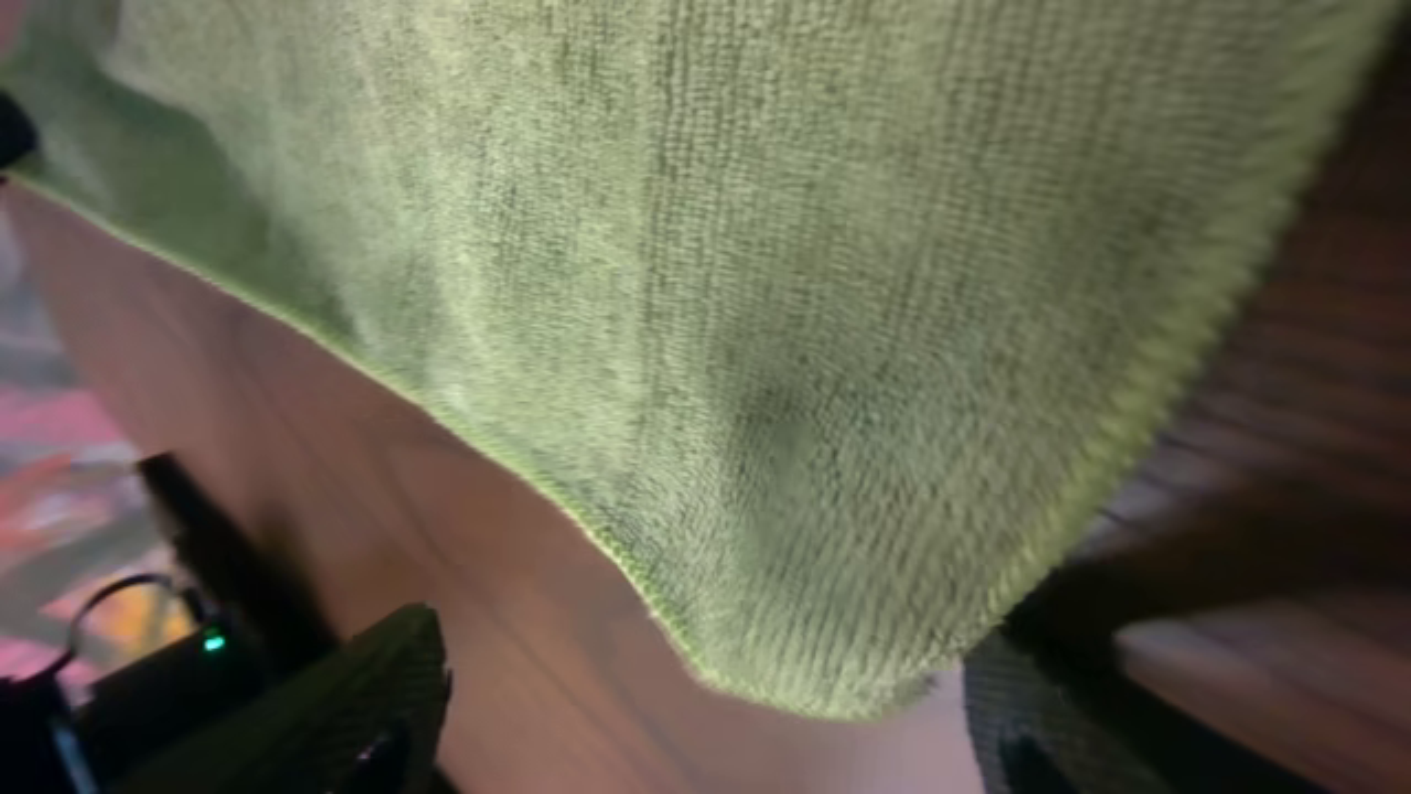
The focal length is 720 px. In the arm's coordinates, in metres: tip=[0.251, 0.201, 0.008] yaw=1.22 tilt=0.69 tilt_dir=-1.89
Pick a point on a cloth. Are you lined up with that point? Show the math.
Cloth: at (796, 263)
Spot straight below the gripper: (772, 588)
Gap right in the image ≈ -0.003 m
Gap up in the image ≈ 0.048 m
Image right, in the arm's axes = (cos(yaw), sin(yaw)) = (cos(1.22), sin(1.22)) = (0.344, 0.939)
Image up, in the arm's axes = (-sin(yaw), cos(yaw)) = (-0.939, 0.344)
Move = gap right * image right + gap up * image up = -0.003 * (0.344, 0.939) + 0.048 * (-0.939, 0.344) = (-0.046, 0.014) m
New position = tip + move = (0.251, 0.201) + (-0.046, 0.014) = (0.205, 0.215) m
Length of the move = sqrt((-0.046)^2 + 0.014^2) = 0.048 m
Lined up (within 0.02 m)? 0.048 >= 0.02, so no
